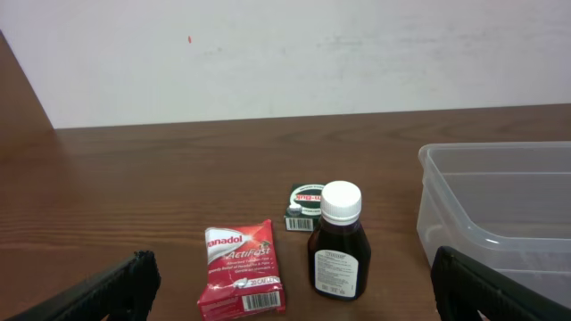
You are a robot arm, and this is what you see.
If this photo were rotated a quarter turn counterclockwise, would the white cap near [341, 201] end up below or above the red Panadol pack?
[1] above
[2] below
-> 1
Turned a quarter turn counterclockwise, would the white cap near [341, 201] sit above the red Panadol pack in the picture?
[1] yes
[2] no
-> 1
